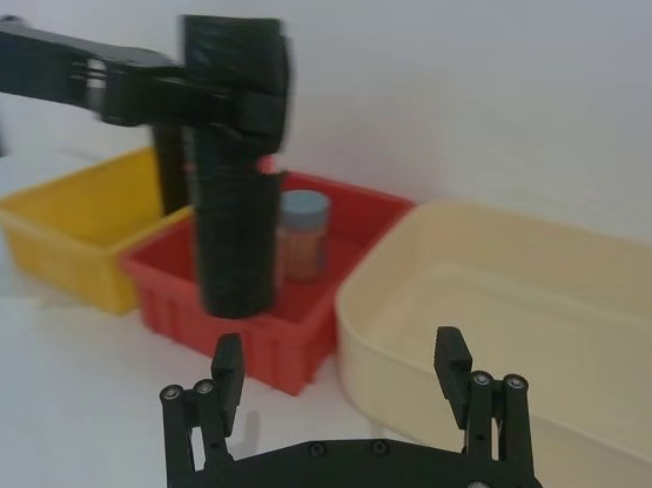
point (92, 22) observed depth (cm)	57.8
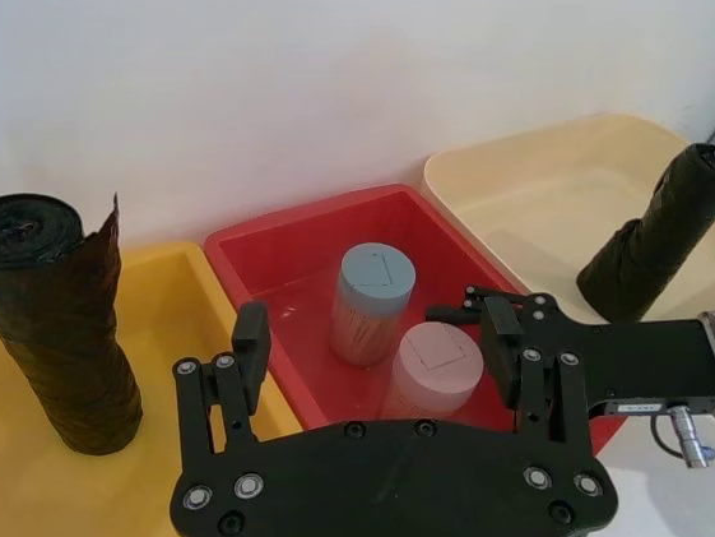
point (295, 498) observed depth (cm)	10.5
